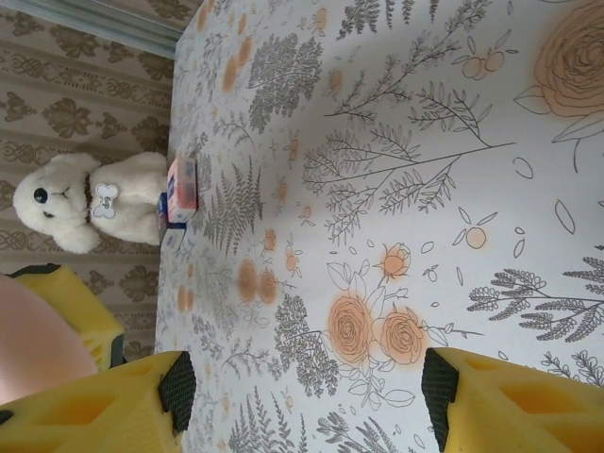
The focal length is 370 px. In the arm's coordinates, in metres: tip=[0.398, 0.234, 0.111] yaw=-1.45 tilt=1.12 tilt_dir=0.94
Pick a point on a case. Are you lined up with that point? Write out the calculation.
Case: pixel (32, 344)
Where the gripper would land if lowered vertically: (509, 342)
Offset right in the picture: about -0.028 m
Offset up in the picture: about 0.006 m
Picture right, in the arm's axes = (cos(yaw), sin(yaw)) = (cos(-1.45), sin(-1.45)) = (0.121, -0.993)
Picture up, in the arm's axes = (-sin(yaw), cos(yaw)) = (0.993, 0.121)
Move = offset right * picture right + offset up * picture up = -0.028 * (0.121, -0.993) + 0.006 * (0.993, 0.121) = (0.003, 0.029) m
Goal = tip + move = (0.398, 0.234) + (0.003, 0.029) = (0.401, 0.263) m
Length of the move = sqrt(0.003^2 + 0.029^2) = 0.029 m
Lined up (within 0.02 m)? 0.029 >= 0.02, so no
